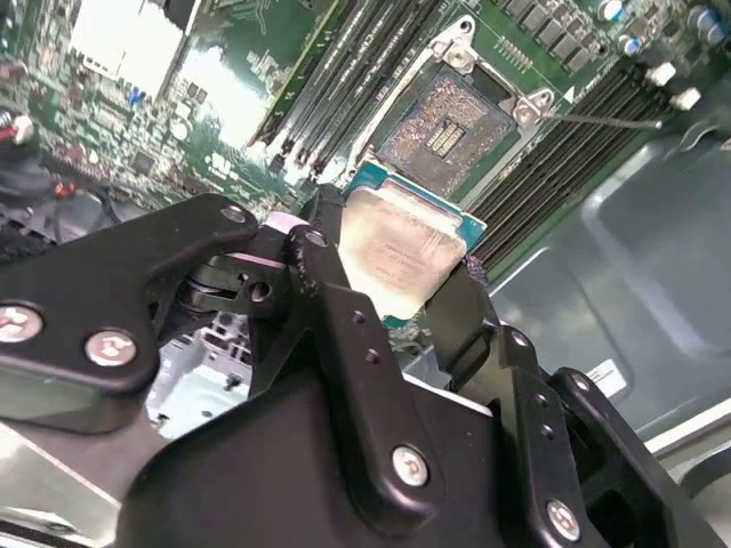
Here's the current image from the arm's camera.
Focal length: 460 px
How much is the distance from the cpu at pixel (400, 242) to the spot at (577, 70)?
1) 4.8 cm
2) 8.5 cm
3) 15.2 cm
3
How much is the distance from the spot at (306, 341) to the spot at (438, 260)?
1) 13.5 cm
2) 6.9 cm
2
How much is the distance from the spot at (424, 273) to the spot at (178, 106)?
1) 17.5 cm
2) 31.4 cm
1
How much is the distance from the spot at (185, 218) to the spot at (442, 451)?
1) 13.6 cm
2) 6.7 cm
2
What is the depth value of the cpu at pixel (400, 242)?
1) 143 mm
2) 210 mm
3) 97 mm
1
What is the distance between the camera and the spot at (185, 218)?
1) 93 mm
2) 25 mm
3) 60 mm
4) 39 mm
1
